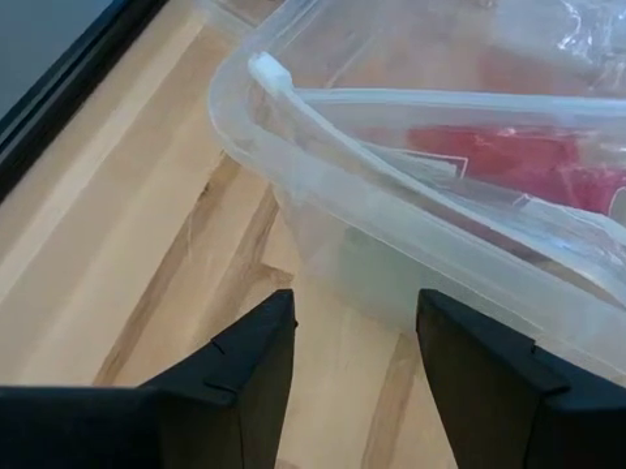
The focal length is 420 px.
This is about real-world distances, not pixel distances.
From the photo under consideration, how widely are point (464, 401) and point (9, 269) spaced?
33.1 cm

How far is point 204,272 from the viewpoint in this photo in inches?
11.46

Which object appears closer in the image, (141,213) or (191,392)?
(191,392)

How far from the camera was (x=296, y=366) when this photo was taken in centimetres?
25.9

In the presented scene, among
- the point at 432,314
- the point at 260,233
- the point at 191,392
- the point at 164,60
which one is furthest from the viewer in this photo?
the point at 164,60

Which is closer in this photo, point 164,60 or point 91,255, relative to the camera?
point 91,255

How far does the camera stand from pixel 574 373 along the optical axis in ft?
0.20

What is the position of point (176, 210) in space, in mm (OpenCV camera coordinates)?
(-104, -18, 318)

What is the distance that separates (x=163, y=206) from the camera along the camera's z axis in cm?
32.0

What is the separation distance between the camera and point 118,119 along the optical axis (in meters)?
0.37

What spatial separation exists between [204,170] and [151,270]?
0.09 metres

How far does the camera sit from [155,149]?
34.8 cm

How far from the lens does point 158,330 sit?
0.27 m

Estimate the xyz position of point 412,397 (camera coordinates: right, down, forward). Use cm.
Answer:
(5.9, 9.7, 24.9)

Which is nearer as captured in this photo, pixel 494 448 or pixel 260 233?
pixel 494 448

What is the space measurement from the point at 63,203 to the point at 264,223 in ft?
0.53

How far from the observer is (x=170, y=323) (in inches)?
10.78

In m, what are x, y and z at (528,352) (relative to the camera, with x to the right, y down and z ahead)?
(0.035, 0.019, 0.069)

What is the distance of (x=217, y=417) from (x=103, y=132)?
1.214 feet

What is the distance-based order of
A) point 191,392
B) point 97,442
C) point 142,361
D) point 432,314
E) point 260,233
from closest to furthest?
point 97,442, point 191,392, point 432,314, point 142,361, point 260,233

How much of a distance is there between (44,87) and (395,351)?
14.71 inches

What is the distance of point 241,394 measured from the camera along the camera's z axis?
6.0 centimetres

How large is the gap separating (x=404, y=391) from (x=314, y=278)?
91 mm
